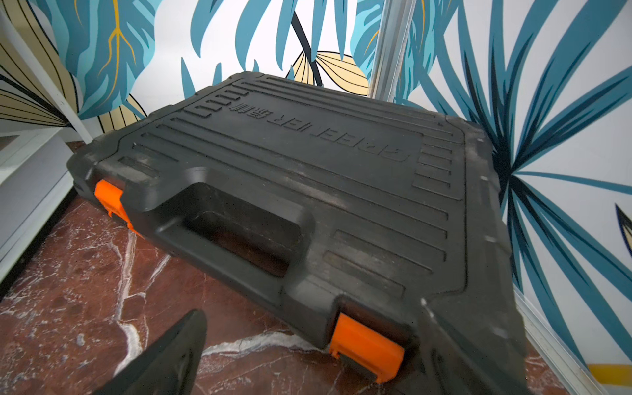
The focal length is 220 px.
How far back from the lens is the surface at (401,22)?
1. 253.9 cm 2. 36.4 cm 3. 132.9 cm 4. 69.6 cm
2. 36.4 cm

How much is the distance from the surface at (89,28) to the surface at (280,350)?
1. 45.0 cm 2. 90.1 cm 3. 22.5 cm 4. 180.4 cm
1. 45.0 cm

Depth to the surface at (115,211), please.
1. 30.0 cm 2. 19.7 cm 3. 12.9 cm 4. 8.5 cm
2. 19.7 cm

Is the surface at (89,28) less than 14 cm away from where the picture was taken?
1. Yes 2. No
2. No

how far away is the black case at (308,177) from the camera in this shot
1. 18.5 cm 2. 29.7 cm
1. 18.5 cm

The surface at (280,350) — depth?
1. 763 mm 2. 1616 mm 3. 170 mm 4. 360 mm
3. 170 mm

